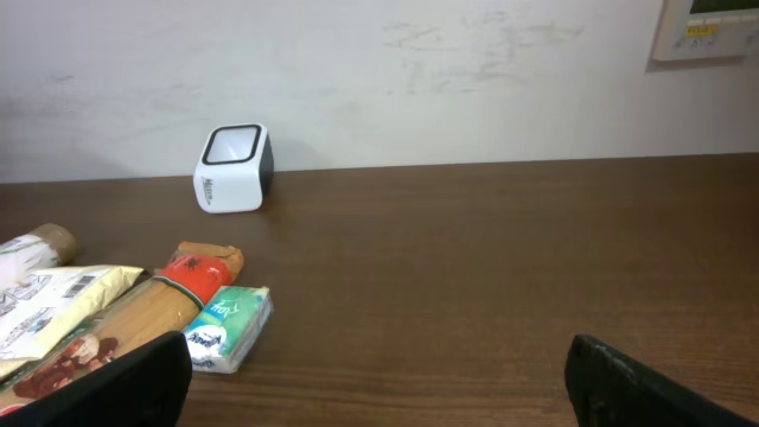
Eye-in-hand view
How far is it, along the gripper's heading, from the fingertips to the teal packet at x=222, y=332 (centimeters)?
16.1
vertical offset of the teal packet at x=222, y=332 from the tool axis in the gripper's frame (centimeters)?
down 13.9
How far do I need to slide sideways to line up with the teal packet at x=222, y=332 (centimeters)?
left 12.1
